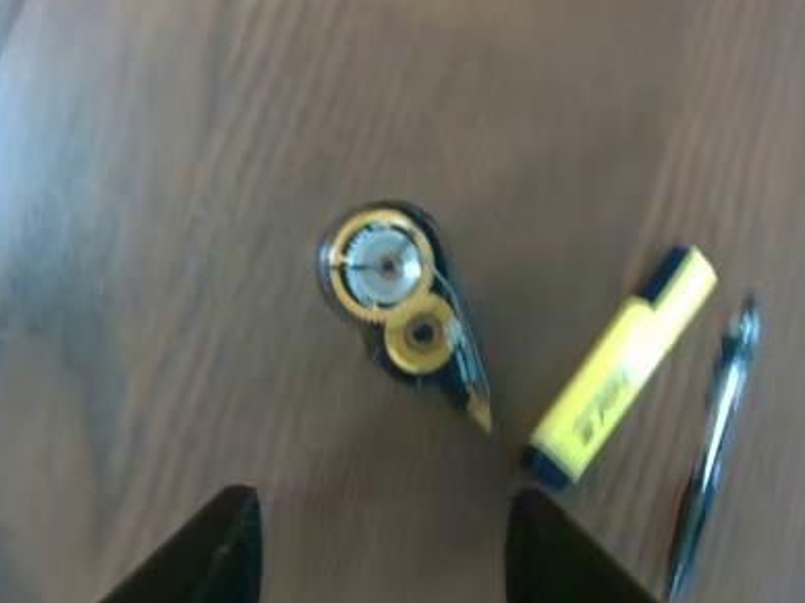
[request] How wide does the yellow highlighter pen at (573, 429) measure in inches? Tell me briefly.
[reply] 1.0 in
[request] What's the distance to the yellow highlighter pen at (573, 429) from the camera position in inches? Answer in a sentence.
[reply] I'd say 10.7 in.
[request] Longest visible extent of the yellow highlighter pen at (573, 429) in inches? Answer in a sentence.
[reply] I make the yellow highlighter pen at (573, 429) about 4.6 in.
